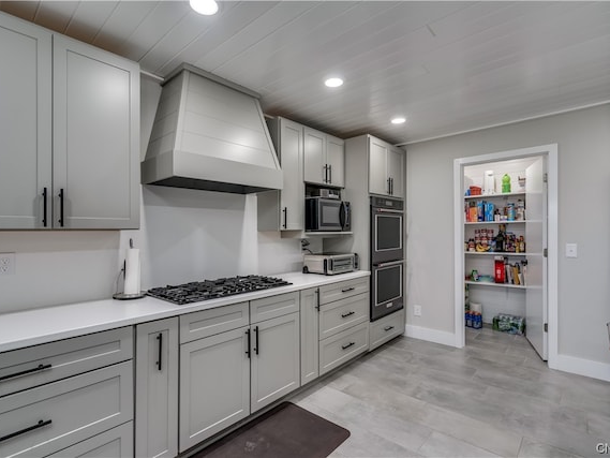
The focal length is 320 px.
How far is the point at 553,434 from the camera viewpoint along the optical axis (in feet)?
7.18

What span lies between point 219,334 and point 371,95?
86.5 inches

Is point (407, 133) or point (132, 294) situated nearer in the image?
point (132, 294)

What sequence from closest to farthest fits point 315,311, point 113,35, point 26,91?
point 26,91 < point 113,35 < point 315,311

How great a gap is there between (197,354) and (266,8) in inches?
76.3

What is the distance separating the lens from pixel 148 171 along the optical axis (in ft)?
7.04

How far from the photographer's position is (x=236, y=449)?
199cm

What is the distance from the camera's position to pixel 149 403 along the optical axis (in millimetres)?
1680

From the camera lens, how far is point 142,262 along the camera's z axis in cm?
225

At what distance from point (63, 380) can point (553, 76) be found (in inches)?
139

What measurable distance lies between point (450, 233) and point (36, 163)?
3768 millimetres

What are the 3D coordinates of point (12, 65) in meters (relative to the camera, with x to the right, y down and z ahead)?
(-1.41, -0.78, 1.50)

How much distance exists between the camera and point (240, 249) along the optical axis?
2.91 meters

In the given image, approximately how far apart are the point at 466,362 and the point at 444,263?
1069 mm

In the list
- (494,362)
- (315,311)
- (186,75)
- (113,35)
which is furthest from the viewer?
(494,362)

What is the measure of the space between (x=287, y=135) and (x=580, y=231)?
2.83 m

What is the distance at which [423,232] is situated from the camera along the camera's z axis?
4000 millimetres

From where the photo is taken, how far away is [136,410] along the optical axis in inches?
64.3

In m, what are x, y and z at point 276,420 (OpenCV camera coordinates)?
(-0.21, 1.37, 2.30)

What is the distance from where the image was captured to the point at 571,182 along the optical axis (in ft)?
10.2

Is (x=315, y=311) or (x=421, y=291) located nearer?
(x=315, y=311)

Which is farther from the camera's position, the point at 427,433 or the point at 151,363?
the point at 427,433

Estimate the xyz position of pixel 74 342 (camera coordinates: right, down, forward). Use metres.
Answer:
(-1.05, 0.51, 1.42)
